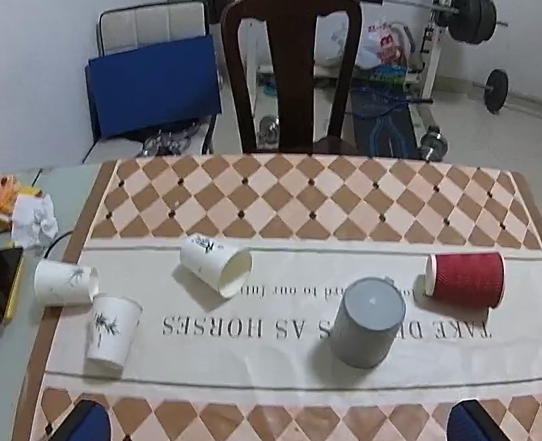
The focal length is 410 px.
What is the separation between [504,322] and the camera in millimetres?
546

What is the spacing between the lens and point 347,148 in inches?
54.36

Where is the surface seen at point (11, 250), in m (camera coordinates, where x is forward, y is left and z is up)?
(0.635, 0.469, -0.038)

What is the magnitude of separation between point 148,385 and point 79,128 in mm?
1059

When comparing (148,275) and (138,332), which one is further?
(148,275)

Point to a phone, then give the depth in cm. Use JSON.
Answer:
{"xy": [1, 284], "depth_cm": 58.1}

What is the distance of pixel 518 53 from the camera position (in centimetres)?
221.7

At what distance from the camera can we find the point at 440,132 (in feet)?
7.02

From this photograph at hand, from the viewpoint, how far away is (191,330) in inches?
21.72

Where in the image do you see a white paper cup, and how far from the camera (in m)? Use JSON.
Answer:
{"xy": [214, 266], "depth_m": 0.552}

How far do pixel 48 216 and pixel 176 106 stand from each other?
78.7cm

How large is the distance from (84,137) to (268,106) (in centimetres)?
125.9

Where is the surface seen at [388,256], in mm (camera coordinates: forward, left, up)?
(635, -188, -55)

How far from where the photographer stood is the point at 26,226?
2.231ft

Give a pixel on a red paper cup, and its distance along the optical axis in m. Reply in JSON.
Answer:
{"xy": [466, 280], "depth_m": 0.530}

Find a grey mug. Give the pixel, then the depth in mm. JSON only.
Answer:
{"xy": [367, 322], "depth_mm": 449}

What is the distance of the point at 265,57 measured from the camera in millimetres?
2412

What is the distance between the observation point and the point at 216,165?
78.7 centimetres

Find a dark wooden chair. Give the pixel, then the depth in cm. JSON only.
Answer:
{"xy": [289, 69], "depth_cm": 119.7}

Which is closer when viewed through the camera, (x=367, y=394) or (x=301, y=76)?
(x=367, y=394)

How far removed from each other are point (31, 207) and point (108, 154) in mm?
653
